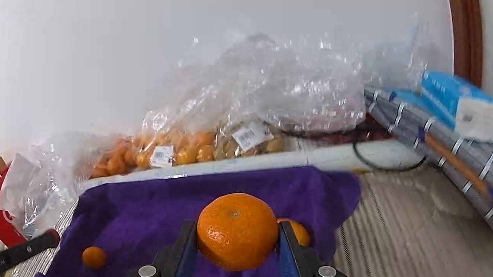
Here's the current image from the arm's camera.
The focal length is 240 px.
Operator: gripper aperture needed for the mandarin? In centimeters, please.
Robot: 3.9 cm
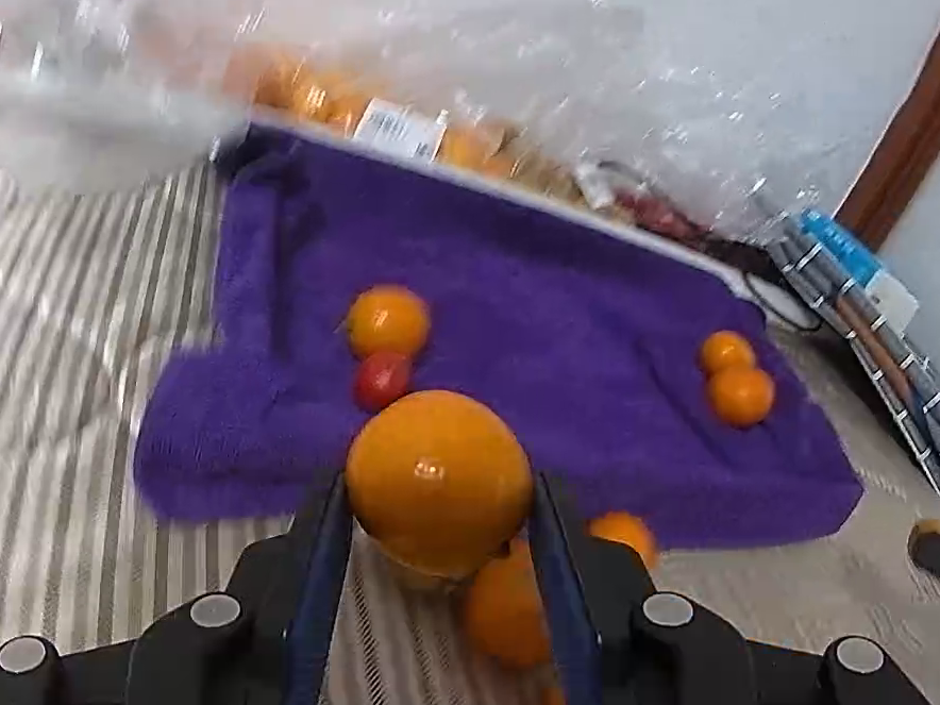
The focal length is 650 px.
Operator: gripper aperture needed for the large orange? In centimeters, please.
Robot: 3.1 cm
